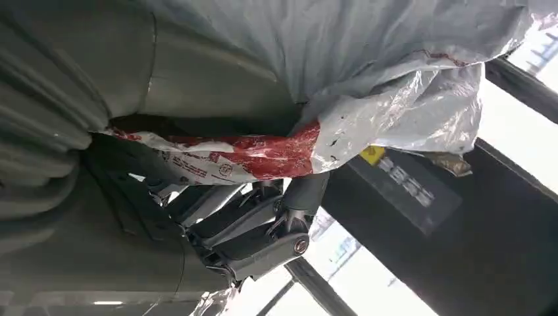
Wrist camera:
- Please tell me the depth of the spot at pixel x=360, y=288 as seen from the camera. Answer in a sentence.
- I'd say 1.95 m.
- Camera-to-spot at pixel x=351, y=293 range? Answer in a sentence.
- The spot at pixel x=351, y=293 sits about 1.97 m away.
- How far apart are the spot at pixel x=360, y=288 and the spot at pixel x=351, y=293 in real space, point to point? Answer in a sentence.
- The distance is about 0.08 m.
